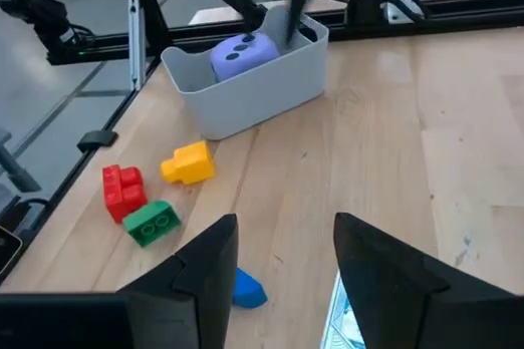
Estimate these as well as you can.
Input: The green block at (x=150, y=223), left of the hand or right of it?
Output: left
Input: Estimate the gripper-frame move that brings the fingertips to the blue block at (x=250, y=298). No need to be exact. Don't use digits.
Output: left by one centimetre, down by thirteen centimetres and forward by eleven centimetres
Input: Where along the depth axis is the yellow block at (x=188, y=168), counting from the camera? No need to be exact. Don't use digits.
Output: thirty-six centimetres
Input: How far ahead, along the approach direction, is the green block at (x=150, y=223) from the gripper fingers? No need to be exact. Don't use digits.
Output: eighteen centimetres
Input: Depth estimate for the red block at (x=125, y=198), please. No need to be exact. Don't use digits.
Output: thirty-five centimetres
